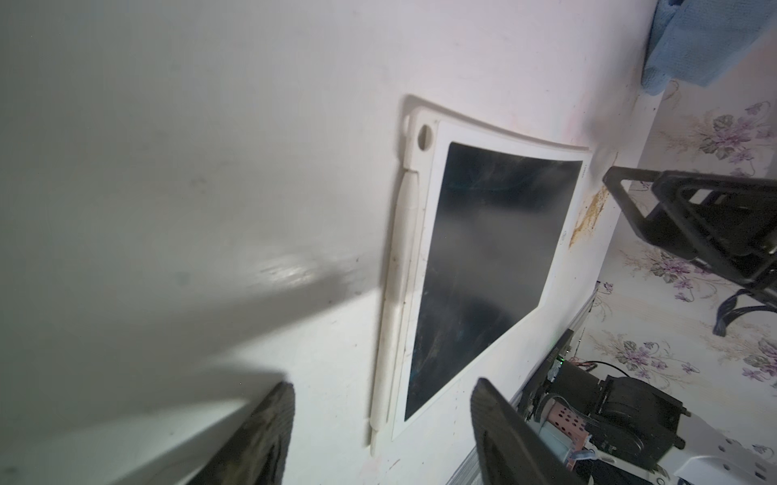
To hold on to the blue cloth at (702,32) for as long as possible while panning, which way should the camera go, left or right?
right
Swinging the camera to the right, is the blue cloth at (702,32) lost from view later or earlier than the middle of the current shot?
later
